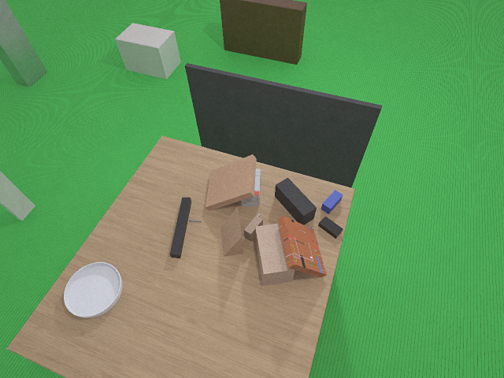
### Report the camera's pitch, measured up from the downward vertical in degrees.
roughly 35 deg

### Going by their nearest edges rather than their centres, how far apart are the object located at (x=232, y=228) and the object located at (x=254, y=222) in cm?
roughly 0.9 centimeters

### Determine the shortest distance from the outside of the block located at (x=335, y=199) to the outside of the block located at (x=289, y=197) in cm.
roughly 4.0 centimeters

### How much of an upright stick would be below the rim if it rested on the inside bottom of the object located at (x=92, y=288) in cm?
roughly 1.8 centimeters

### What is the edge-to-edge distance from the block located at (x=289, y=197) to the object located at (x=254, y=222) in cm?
roughly 9.5 centimeters

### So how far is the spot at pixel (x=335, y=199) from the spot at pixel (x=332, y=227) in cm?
roughly 9.2 centimeters

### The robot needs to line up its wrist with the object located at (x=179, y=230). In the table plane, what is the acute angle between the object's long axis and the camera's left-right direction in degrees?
roughly 87 deg

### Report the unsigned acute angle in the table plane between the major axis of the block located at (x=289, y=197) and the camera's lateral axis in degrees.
roughly 56 deg

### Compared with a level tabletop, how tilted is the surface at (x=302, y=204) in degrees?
roughly 0 deg

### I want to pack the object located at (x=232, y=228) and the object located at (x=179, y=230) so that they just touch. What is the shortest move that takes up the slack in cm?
roughly 10.3 centimeters

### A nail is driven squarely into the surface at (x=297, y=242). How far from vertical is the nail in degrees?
roughly 47 deg

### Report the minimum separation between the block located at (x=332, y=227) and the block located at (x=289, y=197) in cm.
roughly 2.4 centimeters

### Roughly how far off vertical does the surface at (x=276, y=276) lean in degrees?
roughly 1 deg

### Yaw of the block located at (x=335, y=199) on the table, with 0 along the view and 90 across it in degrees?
roughly 43 deg

